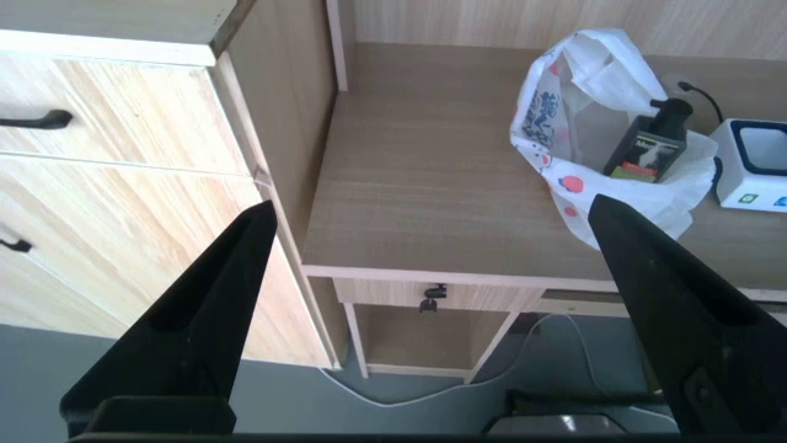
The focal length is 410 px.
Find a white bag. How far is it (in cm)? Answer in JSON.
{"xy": [592, 86], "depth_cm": 60.6}
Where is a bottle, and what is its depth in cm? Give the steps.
Position in the image: (652, 145)
Opposite edges: (630, 128), (676, 158)
Size in the image = √((676 - 630)² + (158 - 128)²) = 55 px
Physical size ≈ 6.8 cm
Distance from the camera = focal length · physical size / size in the image = 410 · 6.8 / 55 = 50.7 cm
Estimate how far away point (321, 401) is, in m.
1.078
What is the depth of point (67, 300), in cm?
86.6
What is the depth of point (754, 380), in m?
0.070
